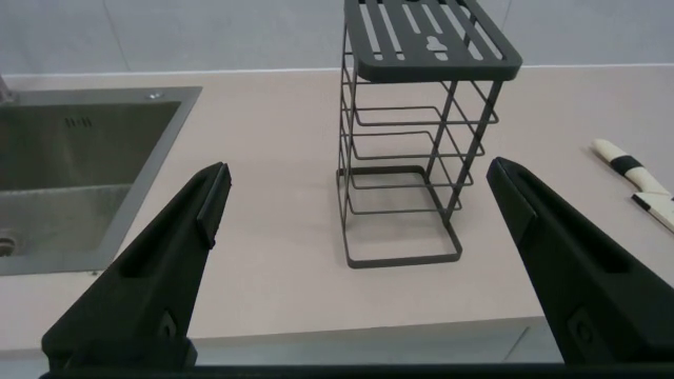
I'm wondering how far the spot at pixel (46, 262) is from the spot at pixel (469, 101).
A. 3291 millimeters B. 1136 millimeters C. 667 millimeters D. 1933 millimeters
C
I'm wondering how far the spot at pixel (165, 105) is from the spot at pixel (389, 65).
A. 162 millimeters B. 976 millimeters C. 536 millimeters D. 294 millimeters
C
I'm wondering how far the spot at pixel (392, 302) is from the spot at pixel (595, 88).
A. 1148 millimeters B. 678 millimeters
B
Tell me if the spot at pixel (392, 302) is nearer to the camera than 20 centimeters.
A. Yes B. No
B
